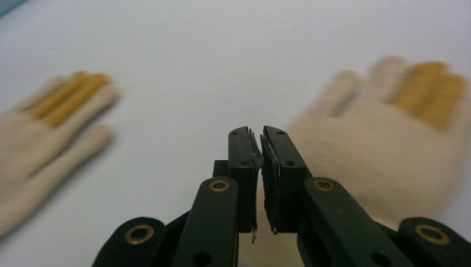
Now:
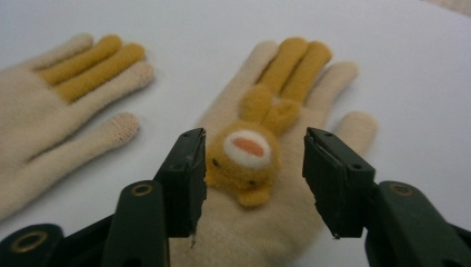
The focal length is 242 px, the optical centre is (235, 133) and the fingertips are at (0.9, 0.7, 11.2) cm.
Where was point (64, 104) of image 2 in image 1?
[51, 129]
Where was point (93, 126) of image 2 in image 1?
[78, 140]
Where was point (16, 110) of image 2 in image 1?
[13, 142]
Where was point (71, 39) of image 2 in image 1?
[47, 82]
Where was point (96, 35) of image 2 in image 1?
[66, 74]
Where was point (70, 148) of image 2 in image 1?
[63, 159]
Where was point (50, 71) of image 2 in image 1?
[35, 108]
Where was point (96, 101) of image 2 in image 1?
[75, 122]
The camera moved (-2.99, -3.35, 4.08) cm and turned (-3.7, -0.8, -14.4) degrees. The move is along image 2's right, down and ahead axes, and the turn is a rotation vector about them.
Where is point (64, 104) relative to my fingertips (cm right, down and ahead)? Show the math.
Match in image 1: (51, 129)
Lens distortion: small
Corrected for the turn = (51, 129) rotated by (3.7, 0.8, 14.4) degrees = (63, 68)
Parallax in y = 68 − 104 = -36 px
Pixels from centre = 68 − 133 = -65 px
Depth = (focal length × move down − pixels from centre × move ahead) / parallax = (242 × (-3.35) − (-65) × 4.08) / (-36) = (-810.7 − (-265.2)) / (-36) = -545.5 / (-36) = 15.2 cm
Right of the camera = (x − centre x) × depth / focal length = (64 − 235) × 15.2 / 242 = -10.7 cm
Down from the camera = (y − centre y) × depth / focal length = (104 − 133) × 15.2 / 242 = -1.8 cm
From the fingertips = (right, down, depth) − fingertips = (-10.7, -1.8, 15.2) − (0.9, 0.7, 11.2) = (-11.6, -2.5, 4.0) cm
Would the fingertips close on that exact spot? no
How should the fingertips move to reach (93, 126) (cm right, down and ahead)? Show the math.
Match in image 1: (78, 140)
Lens distortion: small
Corrected for the turn = (78, 140) rotated by (3.7, 0.8, 14.4) degrees = (87, 86)
Parallax in y = 86 − 126 = -40 px
Pixels from centre = 86 − 133 = -47 px
Depth = (focal length × move down − pixels from centre × move ahead) / parallax = (242 × (-3.35) − (-47) × 4.08) / (-40) = (-810.7 − (-191.76)) / (-40) = -618.94 / (-40) = 15.5 cm
Right of the camera = (x − centre x) × depth / focal length = (93 − 235) × 15.5 / 242 = -9.1 cm
Down from the camera = (y − centre y) × depth / focal length = (126 − 133) × 15.5 / 242 = -0.4 cm
From the fingertips = (right, down, depth) − fingertips = (-9.1, -0.4, 15.5) − (0.9, 0.7, 11.2) = (-10.0, -1.1, 4.3) cm
Would the fingertips close on that exact spot? no
